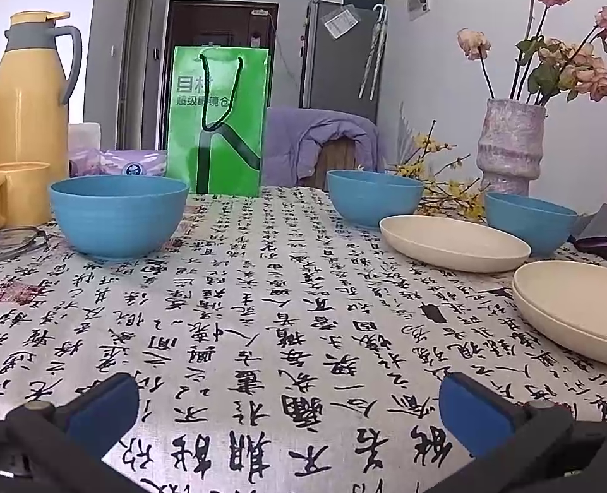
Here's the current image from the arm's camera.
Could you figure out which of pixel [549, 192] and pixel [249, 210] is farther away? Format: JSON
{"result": "pixel [549, 192]"}
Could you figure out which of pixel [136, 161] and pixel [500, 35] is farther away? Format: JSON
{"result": "pixel [500, 35]"}
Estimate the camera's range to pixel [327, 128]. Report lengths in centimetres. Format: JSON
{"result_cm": 148}
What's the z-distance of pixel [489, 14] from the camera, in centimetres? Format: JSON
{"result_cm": 162}
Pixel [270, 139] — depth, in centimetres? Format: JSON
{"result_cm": 147}
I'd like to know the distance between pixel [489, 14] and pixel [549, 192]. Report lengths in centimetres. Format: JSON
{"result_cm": 85}
